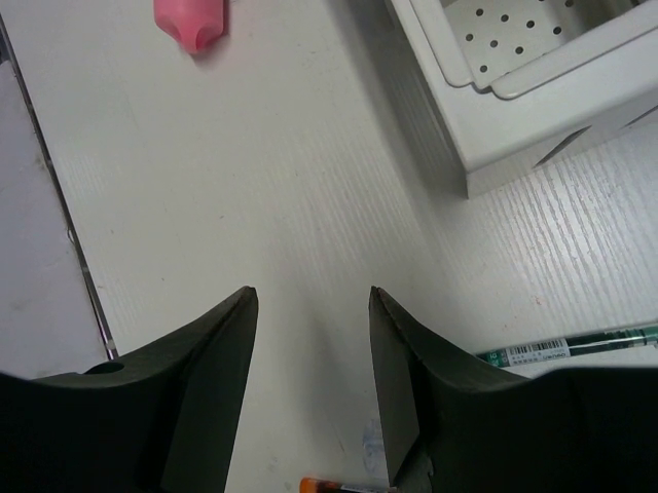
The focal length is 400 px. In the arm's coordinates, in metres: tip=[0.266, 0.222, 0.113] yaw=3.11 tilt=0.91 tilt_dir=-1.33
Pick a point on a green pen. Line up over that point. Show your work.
Green pen: at (615, 339)
Spot straight below the gripper: (373, 276)
Error right in the image ≈ 0.126 m
Error up in the image ≈ -0.028 m
Image right, in the arm's axes = (cos(yaw), sin(yaw)) = (cos(3.11), sin(3.11)) = (-1.000, 0.032)
Image up, in the arm's axes = (-sin(yaw), cos(yaw)) = (-0.032, -1.000)
Move = error right * image right + error up * image up = 0.126 * (-1.000, 0.032) + (-0.028) * (-0.032, -1.000) = (-0.125, 0.032) m
New position = tip + move = (0.266, 0.222) + (-0.125, 0.032) = (0.141, 0.254) m
Distance to move = sqrt((-0.125)^2 + 0.032^2) = 0.129 m
Lined up before the move (within 0.02 m)? 0.129 >= 0.02, so no
